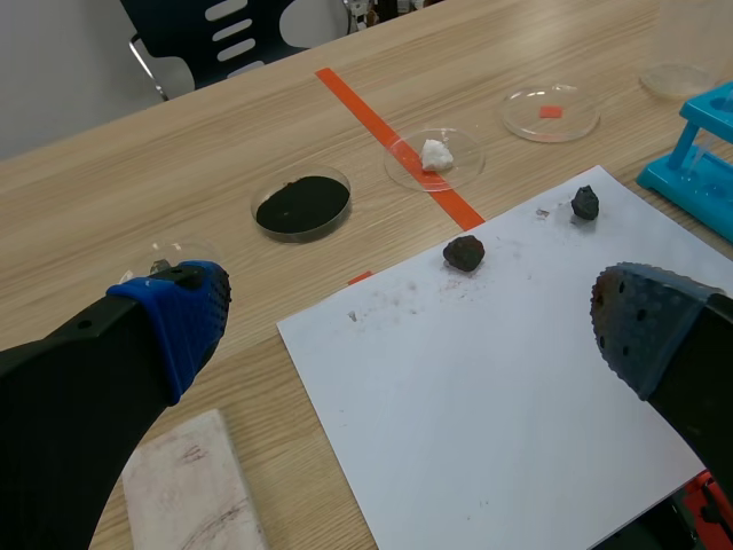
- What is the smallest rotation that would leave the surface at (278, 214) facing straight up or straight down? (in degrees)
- Approx. 2°.
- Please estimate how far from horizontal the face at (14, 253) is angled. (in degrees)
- Approx. 0°.
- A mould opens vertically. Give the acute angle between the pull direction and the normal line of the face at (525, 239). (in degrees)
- Approx. 0°.
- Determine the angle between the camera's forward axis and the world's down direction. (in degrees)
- Approx. 39°.
